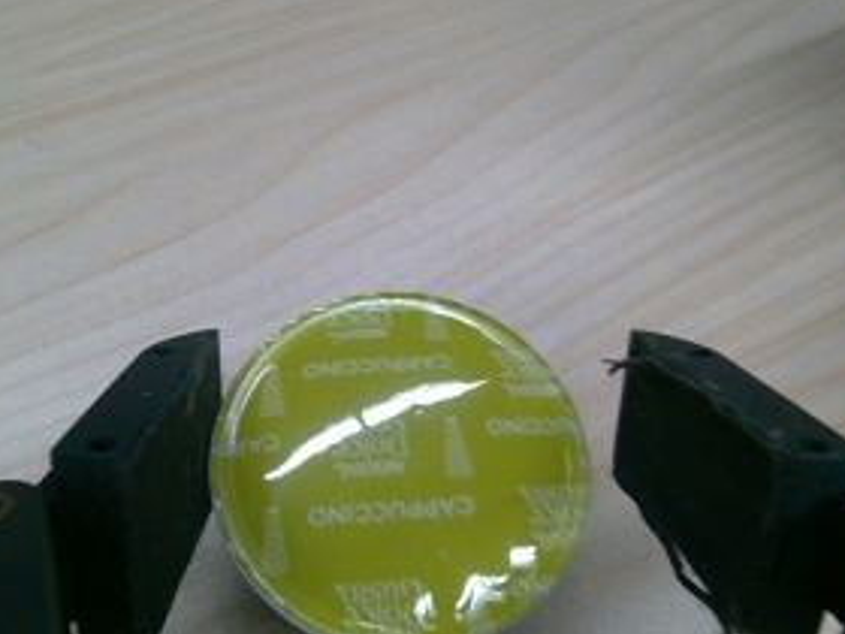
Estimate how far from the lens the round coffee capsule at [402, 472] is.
about 7.6 centimetres

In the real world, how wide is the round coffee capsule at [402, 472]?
about 4.3 centimetres

